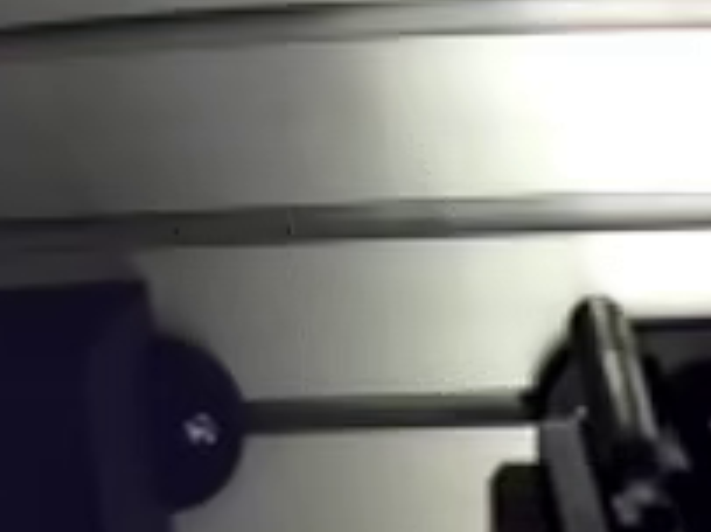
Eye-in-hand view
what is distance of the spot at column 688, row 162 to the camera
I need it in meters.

Approximately 0.325 m.

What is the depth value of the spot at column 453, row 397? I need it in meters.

Approximately 0.349 m.

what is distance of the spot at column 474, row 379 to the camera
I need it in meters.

Approximately 0.340 m.

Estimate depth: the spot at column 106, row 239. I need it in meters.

Approximately 0.344 m.

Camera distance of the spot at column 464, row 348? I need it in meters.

Approximately 0.339 m.

